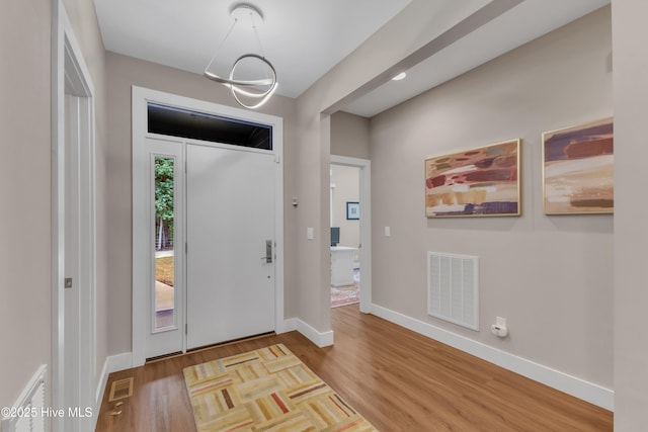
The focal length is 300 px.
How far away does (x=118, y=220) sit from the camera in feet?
8.37

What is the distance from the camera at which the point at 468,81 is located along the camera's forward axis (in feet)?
9.55

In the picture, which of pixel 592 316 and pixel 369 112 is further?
pixel 369 112

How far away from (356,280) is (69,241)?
5223 millimetres

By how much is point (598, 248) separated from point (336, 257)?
4061mm

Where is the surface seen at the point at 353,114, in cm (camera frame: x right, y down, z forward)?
(40, -136, 402)

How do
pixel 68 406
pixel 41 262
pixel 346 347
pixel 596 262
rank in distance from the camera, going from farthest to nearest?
pixel 346 347 > pixel 596 262 > pixel 68 406 > pixel 41 262

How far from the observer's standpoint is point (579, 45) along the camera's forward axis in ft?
7.06

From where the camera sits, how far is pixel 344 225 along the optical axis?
7.82m

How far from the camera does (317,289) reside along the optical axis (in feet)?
10.2

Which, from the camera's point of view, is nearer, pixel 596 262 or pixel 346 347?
pixel 596 262

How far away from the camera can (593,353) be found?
209 cm

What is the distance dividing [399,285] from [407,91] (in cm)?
227

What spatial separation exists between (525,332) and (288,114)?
3158 millimetres

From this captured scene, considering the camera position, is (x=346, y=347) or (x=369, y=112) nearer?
(x=346, y=347)

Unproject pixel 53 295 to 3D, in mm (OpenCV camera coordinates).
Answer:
(-987, 292, 1090)

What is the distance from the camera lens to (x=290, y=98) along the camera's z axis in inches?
138

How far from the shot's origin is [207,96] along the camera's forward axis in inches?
118

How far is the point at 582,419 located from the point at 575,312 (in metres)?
0.68

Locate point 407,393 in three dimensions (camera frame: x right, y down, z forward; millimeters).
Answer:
(623, 1322, 2230)

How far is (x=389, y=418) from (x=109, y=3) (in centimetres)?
334

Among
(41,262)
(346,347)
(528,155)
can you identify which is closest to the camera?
(41,262)

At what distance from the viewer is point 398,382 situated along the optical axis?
236 centimetres
